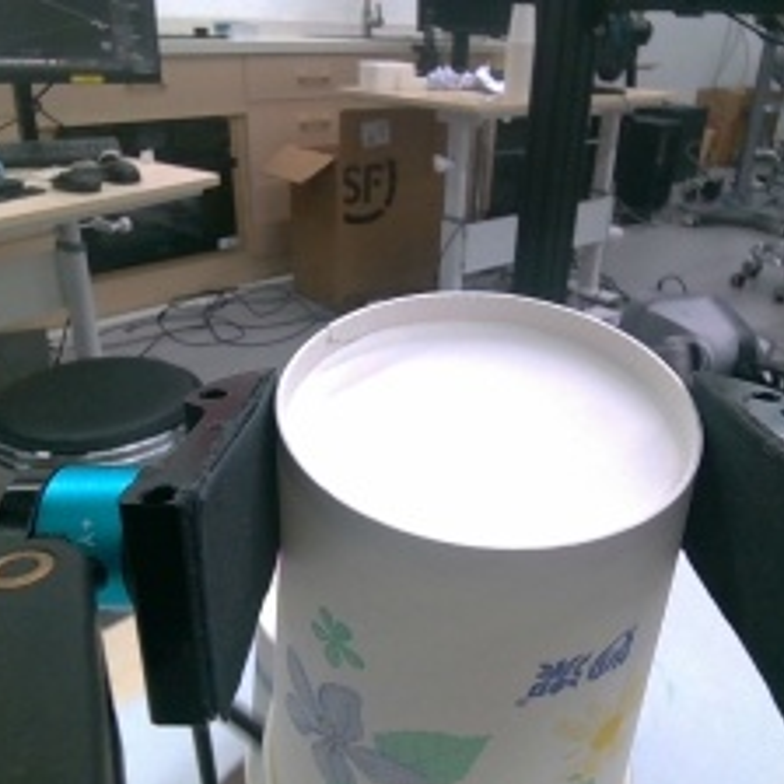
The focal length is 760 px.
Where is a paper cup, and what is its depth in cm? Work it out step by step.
Location: (491, 428)
Endpoints: (282, 562), (670, 577)
Span in the image = √((670 − 282)² + (577 − 562)²) = 388 px
True span ≈ 4.7 cm
Depth = focal length × true span ÷ span in the image = 760 × 4.7 ÷ 388 = 9.2 cm
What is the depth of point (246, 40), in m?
2.522
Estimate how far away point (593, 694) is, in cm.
8.9
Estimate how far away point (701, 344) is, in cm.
189.5
